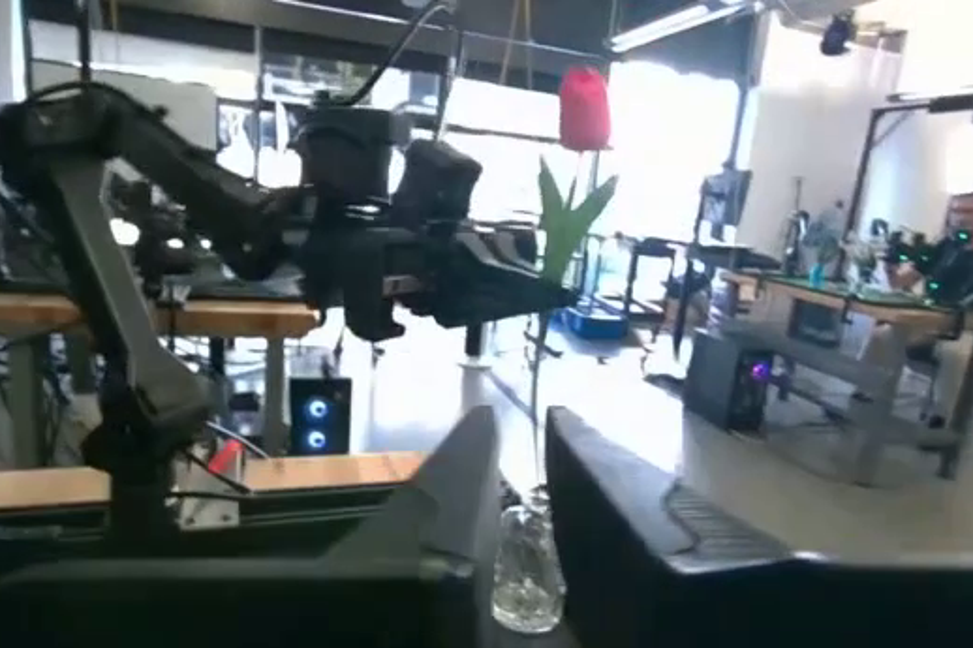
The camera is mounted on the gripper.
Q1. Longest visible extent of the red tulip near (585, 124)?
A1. 4.6 centimeters

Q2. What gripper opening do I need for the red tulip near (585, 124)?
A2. 2.8 centimeters

